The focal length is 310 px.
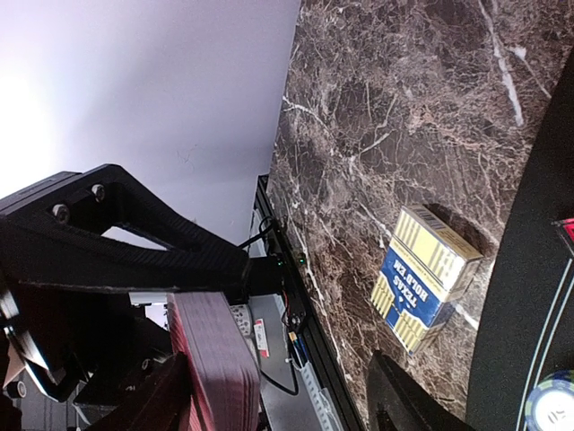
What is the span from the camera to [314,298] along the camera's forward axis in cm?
40.2

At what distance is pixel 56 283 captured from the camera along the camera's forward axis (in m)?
0.073

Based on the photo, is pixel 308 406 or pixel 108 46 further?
pixel 308 406

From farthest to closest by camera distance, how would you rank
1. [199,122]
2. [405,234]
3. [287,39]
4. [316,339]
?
[199,122] > [287,39] > [316,339] > [405,234]

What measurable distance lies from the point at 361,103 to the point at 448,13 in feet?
0.409

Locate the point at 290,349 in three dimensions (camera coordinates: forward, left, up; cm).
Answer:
(49.0, -2.0, -22.7)

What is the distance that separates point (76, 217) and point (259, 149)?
511mm

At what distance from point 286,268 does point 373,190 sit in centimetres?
24.2

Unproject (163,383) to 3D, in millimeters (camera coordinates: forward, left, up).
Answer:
(72, 32, -46)

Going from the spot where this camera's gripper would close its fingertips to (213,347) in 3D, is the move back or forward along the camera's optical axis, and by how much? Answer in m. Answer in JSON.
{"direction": "back", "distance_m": 0.026}

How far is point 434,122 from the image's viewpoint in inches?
7.43

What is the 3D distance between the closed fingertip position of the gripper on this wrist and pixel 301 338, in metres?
0.385

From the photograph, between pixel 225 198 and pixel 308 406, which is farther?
pixel 225 198

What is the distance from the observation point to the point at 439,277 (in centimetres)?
17.1

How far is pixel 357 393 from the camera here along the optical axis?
29.9 cm

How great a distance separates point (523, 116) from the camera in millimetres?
123

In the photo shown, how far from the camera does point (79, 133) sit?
1.476 feet

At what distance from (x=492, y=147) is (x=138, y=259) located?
0.605 ft

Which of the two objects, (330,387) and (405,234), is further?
(330,387)

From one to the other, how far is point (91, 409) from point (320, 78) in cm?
37.4

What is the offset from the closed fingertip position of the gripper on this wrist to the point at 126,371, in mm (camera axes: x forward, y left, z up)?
(30, 74, -23)

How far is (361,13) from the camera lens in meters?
0.246

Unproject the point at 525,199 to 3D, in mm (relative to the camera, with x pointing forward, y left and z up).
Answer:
(126, -130, 9)

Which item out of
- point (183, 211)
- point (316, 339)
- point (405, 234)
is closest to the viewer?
point (405, 234)

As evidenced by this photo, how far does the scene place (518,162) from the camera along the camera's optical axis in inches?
5.13

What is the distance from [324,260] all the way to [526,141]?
10.78 inches

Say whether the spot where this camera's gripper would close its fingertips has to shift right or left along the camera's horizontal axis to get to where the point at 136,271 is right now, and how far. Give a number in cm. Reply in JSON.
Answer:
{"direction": "left", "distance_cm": 4.0}
